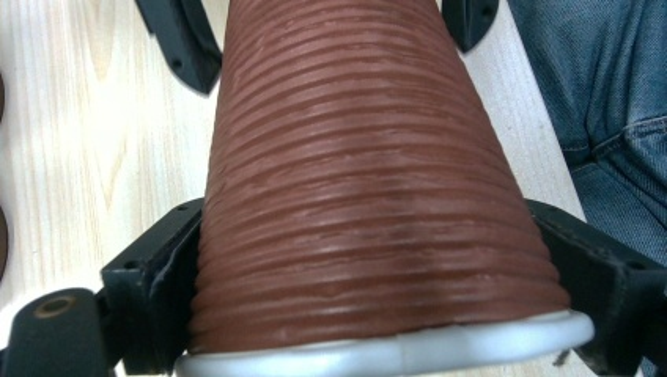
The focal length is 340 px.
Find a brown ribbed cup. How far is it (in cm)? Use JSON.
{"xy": [372, 241], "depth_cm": 5.0}
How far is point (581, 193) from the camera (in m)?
0.249
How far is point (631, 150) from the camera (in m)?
0.211
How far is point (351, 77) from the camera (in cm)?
6.2
